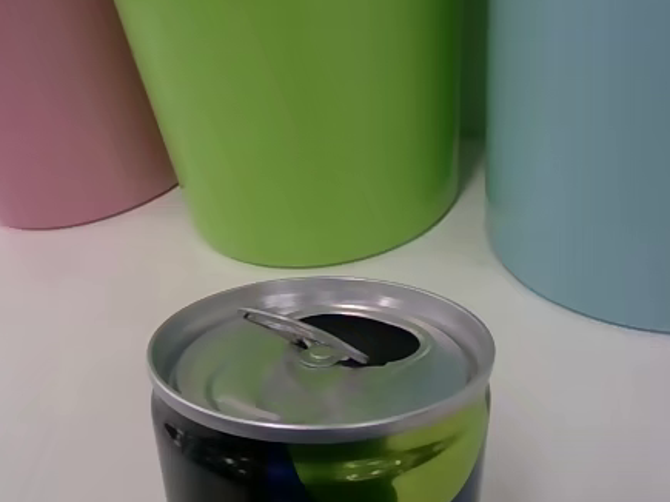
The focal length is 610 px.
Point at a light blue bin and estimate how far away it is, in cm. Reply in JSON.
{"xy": [595, 36], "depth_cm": 17.5}
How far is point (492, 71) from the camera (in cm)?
22.5
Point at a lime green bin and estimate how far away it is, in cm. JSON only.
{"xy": [298, 45], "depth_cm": 21.8}
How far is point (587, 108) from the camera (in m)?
0.190
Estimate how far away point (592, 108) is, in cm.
18.9
